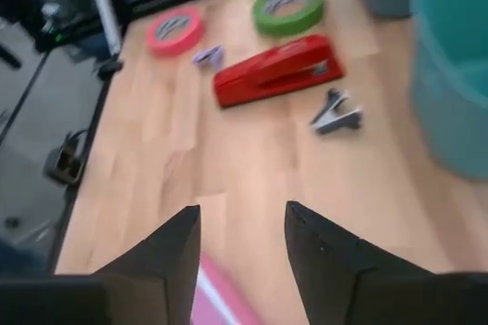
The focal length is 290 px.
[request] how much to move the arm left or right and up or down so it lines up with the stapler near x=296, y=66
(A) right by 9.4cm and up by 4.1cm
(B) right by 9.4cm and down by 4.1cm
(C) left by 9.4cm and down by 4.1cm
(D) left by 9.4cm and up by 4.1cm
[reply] A
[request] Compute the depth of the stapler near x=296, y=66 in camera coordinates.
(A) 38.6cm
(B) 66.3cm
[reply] A
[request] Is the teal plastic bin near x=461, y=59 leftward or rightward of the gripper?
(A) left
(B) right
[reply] B
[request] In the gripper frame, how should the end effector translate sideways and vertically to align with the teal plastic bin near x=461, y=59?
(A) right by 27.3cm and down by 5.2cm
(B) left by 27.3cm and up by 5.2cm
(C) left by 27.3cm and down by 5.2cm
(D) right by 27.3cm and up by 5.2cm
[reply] D
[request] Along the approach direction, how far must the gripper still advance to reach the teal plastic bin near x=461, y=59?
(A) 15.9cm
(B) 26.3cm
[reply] B
